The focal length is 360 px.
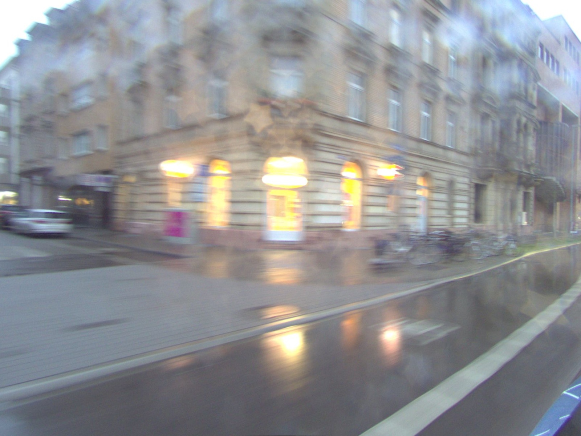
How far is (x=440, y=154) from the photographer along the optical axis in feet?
66.0

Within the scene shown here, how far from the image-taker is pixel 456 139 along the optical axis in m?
21.8

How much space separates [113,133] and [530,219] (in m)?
32.7

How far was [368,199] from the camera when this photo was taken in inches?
636

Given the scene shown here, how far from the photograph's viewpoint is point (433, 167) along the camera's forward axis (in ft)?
64.3

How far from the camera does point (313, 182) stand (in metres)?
14.1

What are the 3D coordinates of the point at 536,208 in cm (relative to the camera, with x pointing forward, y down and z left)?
(3171, -80, -2145)

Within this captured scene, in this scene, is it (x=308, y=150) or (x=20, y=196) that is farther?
(x=20, y=196)

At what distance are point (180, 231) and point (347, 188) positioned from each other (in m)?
8.15

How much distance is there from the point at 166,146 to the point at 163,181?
166cm

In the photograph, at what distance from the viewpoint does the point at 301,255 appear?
479 inches

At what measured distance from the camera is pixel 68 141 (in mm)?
26471

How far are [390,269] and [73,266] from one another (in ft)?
28.9

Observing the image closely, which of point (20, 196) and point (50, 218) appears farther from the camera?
point (20, 196)

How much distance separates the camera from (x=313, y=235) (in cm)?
1400

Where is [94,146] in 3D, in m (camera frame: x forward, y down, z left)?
(23.53, -4.55, 12.90)

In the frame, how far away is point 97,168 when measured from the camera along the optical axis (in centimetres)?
2327

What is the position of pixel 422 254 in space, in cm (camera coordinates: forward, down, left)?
(1122, 109, -408)

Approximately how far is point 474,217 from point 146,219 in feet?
64.6

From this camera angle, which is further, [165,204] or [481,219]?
[481,219]

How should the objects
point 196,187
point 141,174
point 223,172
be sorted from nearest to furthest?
point 196,187 < point 223,172 < point 141,174

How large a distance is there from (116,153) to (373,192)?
15095mm

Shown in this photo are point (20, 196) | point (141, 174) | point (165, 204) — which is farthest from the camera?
point (20, 196)
